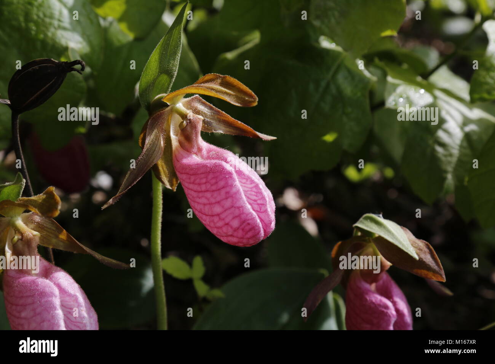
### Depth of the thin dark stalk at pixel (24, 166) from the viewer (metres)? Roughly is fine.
Approximately 0.28 m

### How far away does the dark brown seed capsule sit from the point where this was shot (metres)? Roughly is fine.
Approximately 0.26 m

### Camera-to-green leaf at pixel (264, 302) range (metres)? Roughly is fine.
Approximately 0.34 m

